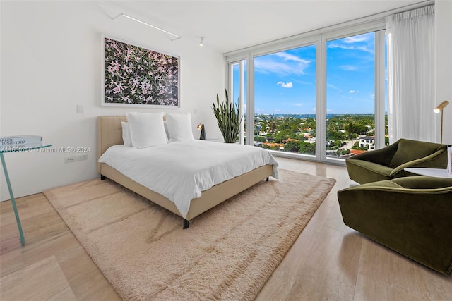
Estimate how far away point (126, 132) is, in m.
3.127
